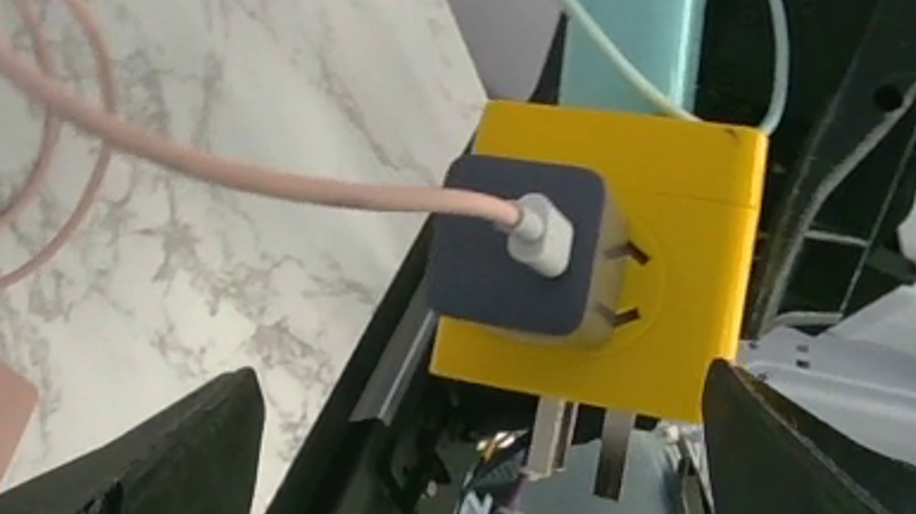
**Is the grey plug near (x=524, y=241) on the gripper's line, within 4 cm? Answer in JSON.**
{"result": true}

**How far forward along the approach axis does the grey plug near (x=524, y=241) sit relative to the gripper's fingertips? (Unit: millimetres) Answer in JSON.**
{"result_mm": 13}

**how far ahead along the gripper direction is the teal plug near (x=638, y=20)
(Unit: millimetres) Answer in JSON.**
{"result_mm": 87}

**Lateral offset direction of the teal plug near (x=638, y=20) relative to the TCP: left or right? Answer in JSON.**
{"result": "right"}

